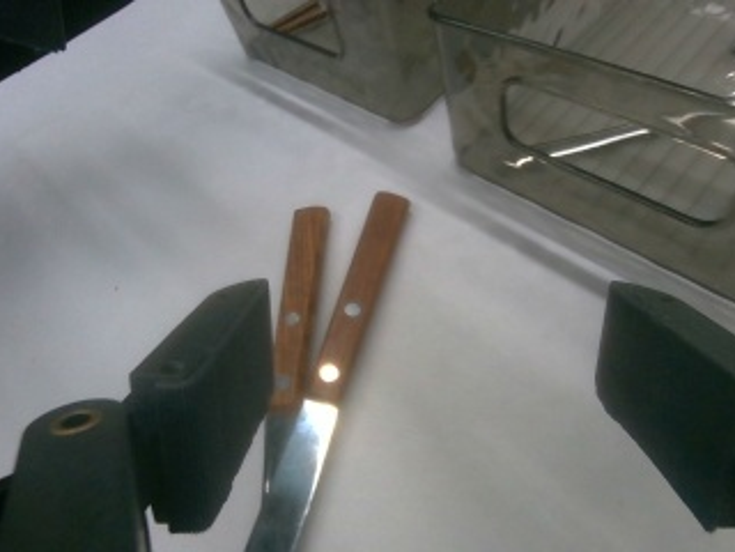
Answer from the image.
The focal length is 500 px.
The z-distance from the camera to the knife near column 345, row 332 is 19 cm.
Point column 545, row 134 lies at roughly 23 cm from the camera.
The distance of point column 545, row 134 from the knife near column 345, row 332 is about 13 cm.
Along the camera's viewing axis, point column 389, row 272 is 21 cm out.
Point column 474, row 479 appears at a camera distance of 16 cm.
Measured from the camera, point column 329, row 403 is 18 cm away.
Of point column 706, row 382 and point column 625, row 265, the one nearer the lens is point column 706, row 382.
